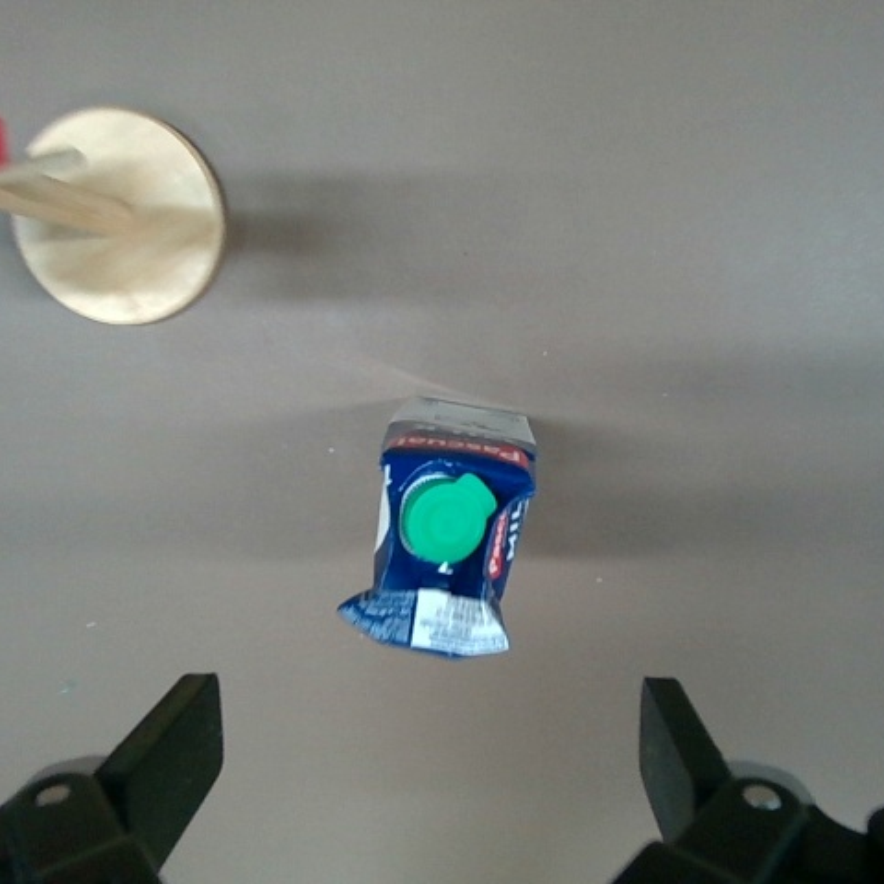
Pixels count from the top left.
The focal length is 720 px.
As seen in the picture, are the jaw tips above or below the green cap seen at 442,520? The jaw tips appear below the green cap seen at 442,520 in the picture.
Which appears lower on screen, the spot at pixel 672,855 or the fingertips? The spot at pixel 672,855 is lower in the shot.
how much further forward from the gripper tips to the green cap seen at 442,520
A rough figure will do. Something like 0.10 meters.
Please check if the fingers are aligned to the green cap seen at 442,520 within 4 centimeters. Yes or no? Yes.
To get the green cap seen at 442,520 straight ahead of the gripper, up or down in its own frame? Move up.
